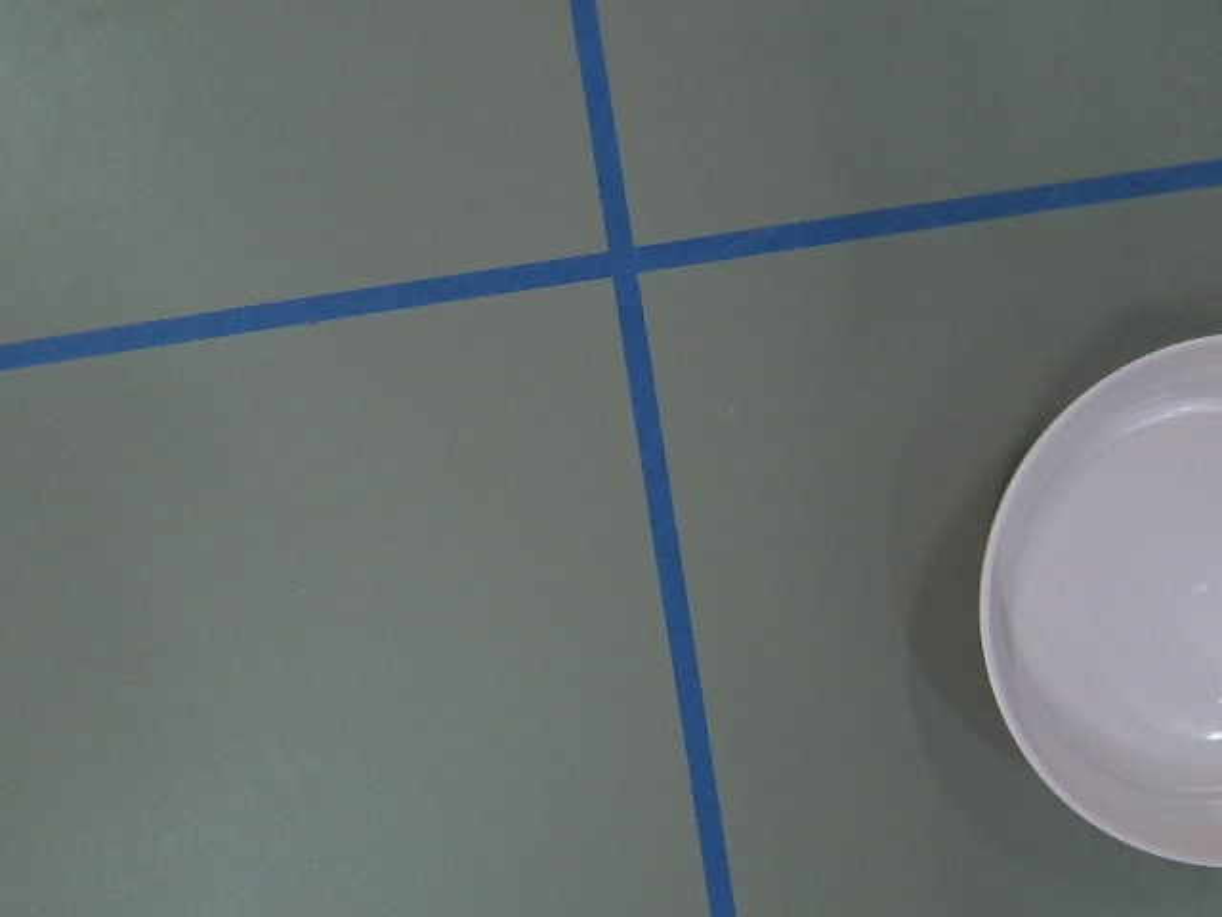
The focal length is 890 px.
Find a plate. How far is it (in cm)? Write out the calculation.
Location: (1100, 581)
Endpoints: (1100, 383), (1100, 828)
Span in the image = 828 - 383 = 445 px
Physical span: about 16.8 cm
Depth = focal length * physical span / span in the image = 890 * 16.8 / 445 = 33.6 cm
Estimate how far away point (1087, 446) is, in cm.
34.5
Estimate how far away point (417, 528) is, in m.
0.358
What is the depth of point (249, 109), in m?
0.350
